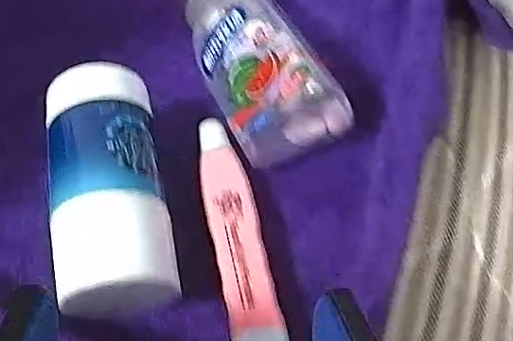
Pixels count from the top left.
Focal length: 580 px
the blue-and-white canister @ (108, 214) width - 32 mm.
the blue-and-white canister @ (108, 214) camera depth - 158 mm.
